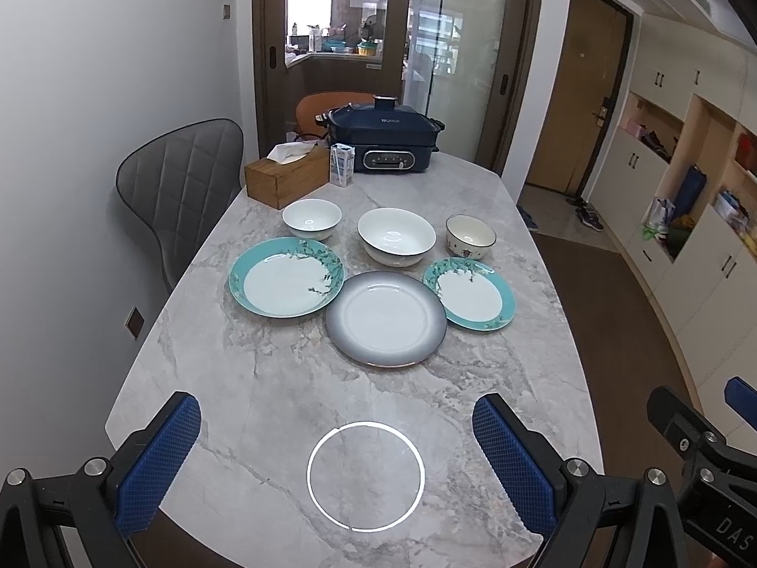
Operator: To get to the deep plate at 383,319, what vertical direction in the photo does the small milk carton at 341,169 need to move in? Format: JSON
Robot: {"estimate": "down"}
Operator: Horizontal direction for moving the larger pale bowl at 398,237 to the wooden tissue box at 276,184? (left/right)
Format: JSON
Robot: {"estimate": "left"}
Operator: Looking at the gripper camera image, is the deep plate at 383,319 narrower than 320mm? Format: JSON
Robot: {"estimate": true}
Operator: Is the wooden tissue box at 276,184 located up or down from the deep plate at 383,319, as seen in the picture? Format: JSON
Robot: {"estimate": "up"}
